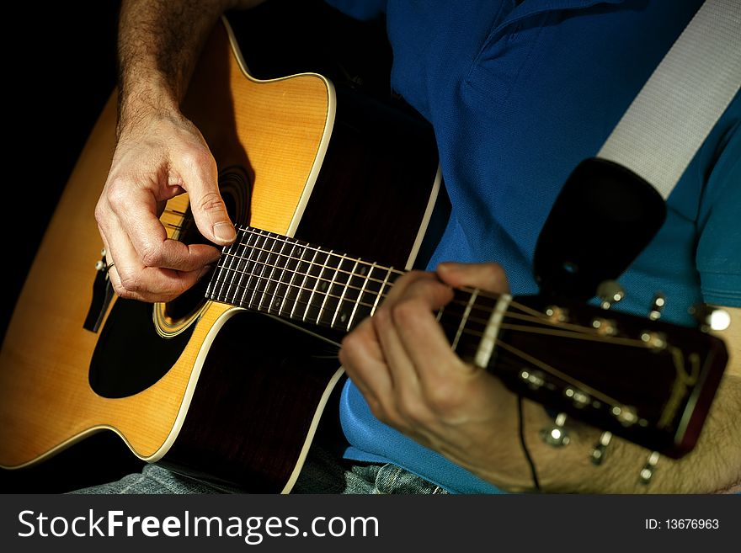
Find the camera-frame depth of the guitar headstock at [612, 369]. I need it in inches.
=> 27.0 inches
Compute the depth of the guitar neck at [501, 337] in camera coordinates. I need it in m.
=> 0.728 metres
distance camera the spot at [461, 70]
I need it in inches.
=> 42.9 inches
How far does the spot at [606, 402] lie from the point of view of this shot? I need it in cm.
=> 68.1 centimetres
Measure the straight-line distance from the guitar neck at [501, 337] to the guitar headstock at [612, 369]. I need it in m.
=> 0.102 metres
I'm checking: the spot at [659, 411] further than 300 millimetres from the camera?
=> yes
